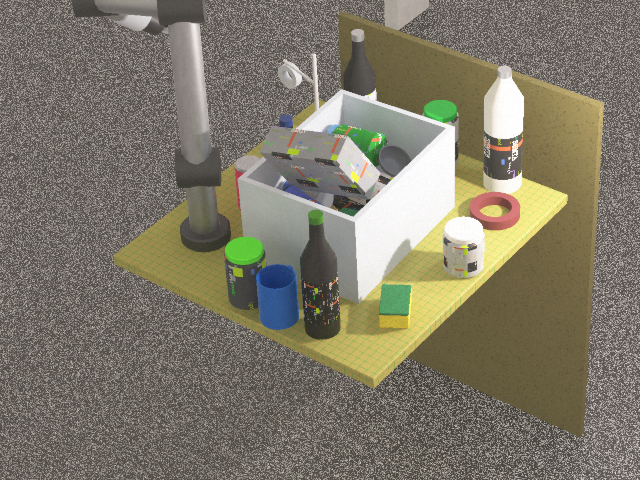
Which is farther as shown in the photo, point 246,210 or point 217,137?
point 217,137

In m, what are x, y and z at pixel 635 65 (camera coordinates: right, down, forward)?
(1.078, -0.596, 5.996)

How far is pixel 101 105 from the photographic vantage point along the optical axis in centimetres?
596.2

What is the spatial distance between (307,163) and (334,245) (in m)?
0.181

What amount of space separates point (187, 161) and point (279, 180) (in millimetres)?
217

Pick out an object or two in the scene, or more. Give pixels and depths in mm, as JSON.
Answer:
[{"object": "mug", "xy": [277, 296], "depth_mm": 3639}]

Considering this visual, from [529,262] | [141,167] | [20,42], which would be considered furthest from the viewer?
[20,42]

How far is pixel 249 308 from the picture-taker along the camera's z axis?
374.1 cm

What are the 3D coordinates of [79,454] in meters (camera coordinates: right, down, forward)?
(-0.637, 0.568, 4.649)

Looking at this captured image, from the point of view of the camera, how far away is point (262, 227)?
3.796 meters

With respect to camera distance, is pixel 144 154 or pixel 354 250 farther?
pixel 144 154

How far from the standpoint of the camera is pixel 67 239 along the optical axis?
5385 mm

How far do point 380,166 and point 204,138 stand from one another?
0.406 meters

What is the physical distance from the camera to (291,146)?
3.698 m

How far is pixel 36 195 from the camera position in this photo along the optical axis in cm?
557.3

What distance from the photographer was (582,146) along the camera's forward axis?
4062mm

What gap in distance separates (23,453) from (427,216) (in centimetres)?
142.1

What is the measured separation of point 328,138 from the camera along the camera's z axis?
3658mm
